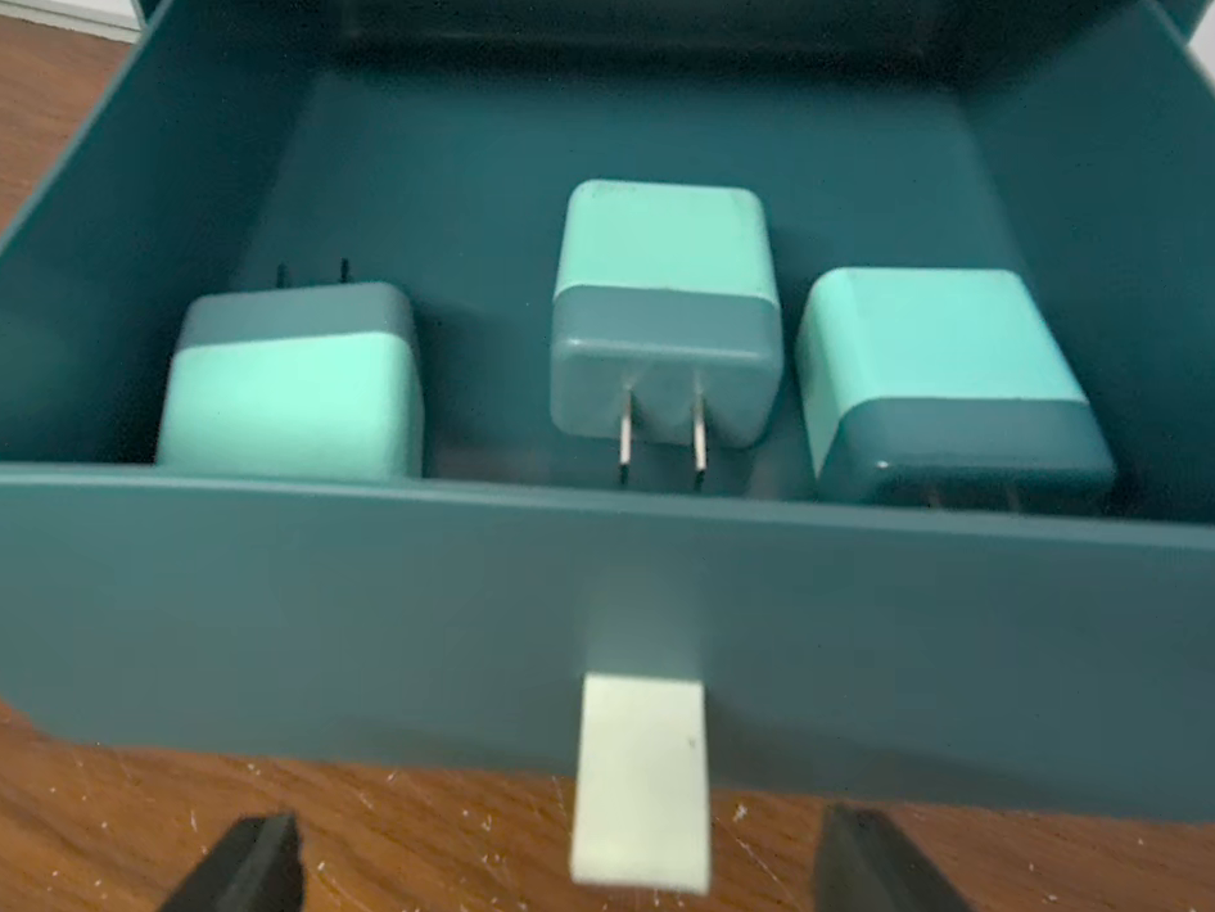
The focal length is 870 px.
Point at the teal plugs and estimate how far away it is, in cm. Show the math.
Pixel: (667, 306)
Edges: (661, 443), (678, 184)
Span in the image = sqrt((678 - 661)^2 + (443 - 184)^2) = 260 px
Physical span ≈ 5.0 cm
Distance = focal length * physical span / span in the image = 870 * 5.0 / 260 = 16.7 cm
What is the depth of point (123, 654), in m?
0.117
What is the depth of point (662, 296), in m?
0.156
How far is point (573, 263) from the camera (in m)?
0.163
